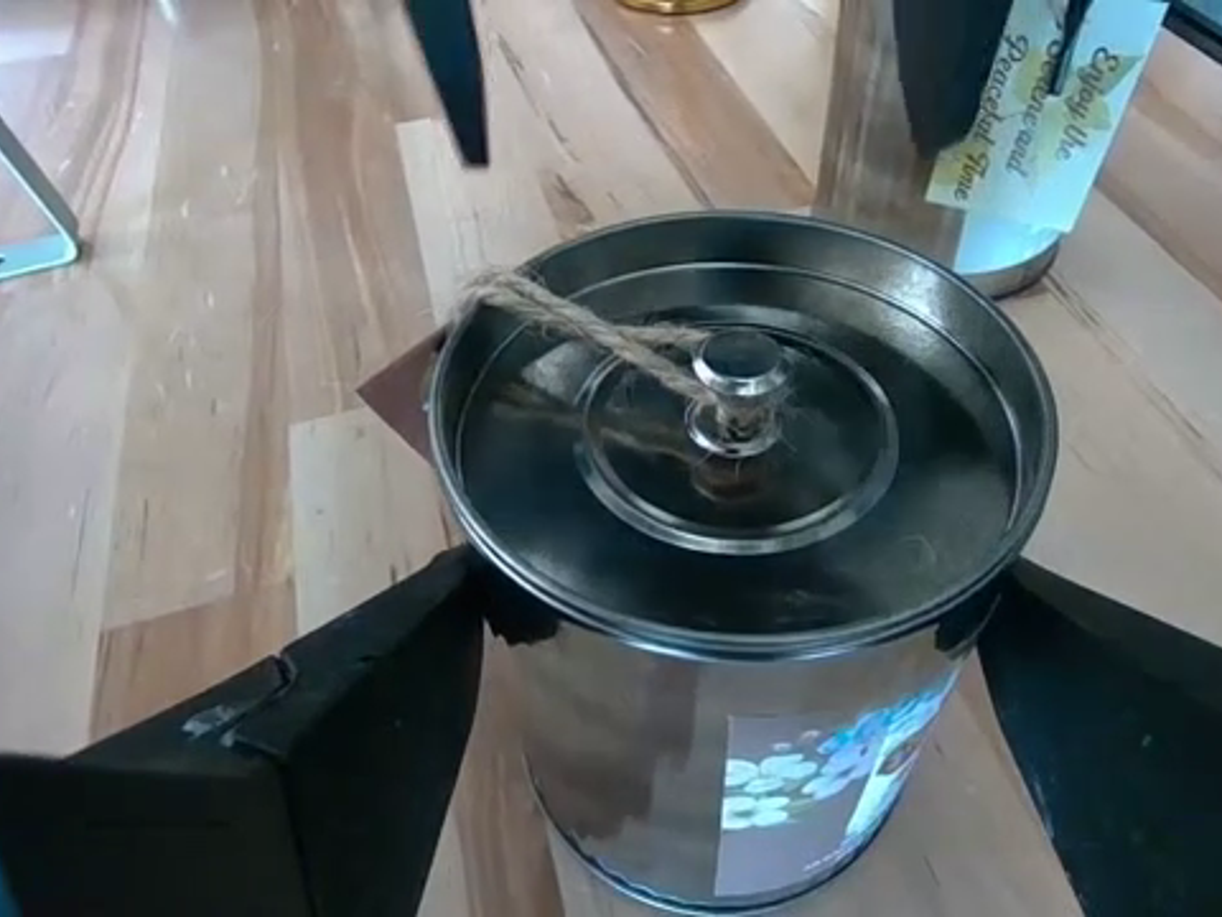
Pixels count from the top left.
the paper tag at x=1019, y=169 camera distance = 0.197 m
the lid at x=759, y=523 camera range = 0.095 m
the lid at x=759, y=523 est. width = 0.075 m
